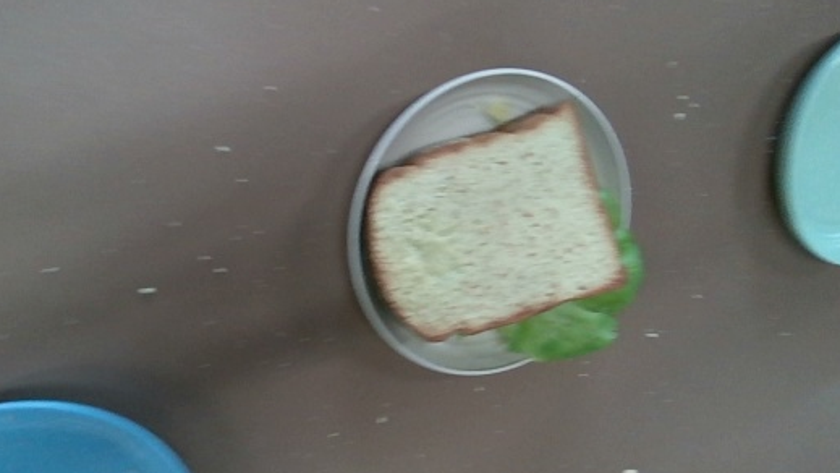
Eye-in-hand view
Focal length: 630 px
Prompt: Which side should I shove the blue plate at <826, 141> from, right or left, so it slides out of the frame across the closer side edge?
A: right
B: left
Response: B: left

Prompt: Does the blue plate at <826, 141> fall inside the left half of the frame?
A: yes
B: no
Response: B: no

